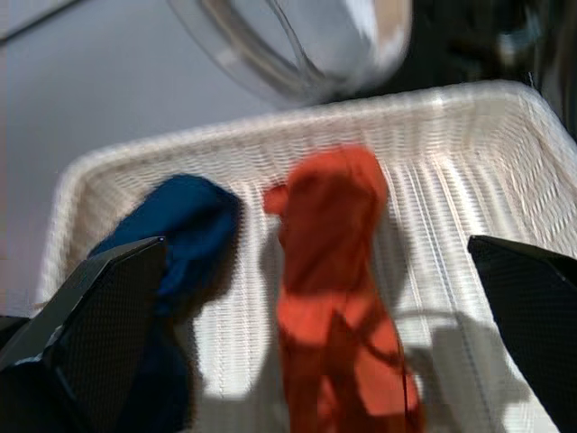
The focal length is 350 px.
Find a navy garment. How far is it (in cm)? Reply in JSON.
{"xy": [189, 211], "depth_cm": 31.4}
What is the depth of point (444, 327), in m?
0.28
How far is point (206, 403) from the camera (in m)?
0.29
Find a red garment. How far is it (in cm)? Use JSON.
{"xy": [347, 381], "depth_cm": 24.9}
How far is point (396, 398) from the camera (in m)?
0.24
